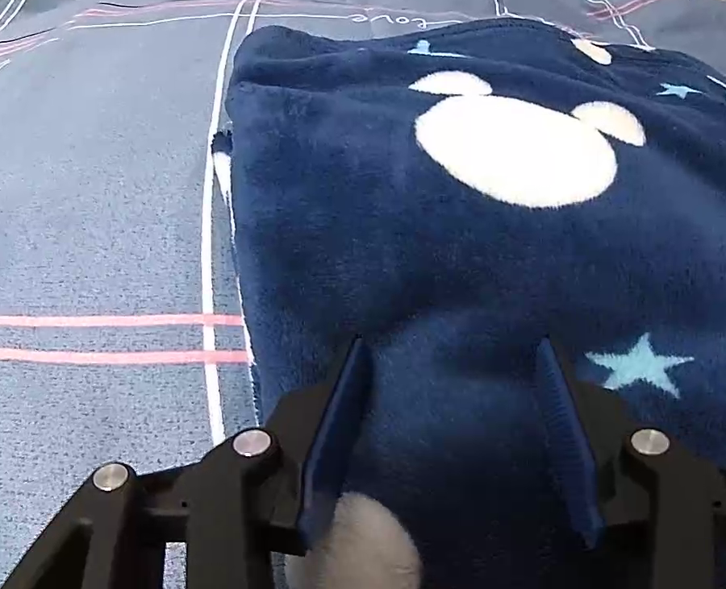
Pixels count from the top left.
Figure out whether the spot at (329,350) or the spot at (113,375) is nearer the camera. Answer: The spot at (329,350).
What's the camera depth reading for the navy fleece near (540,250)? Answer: Roughly 12.4cm.
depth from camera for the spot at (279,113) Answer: Roughly 15.5cm.
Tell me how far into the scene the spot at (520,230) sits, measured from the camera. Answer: Roughly 12.6cm.
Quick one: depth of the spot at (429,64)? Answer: Roughly 18.8cm.
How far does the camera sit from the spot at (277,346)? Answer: Roughly 11.5cm.
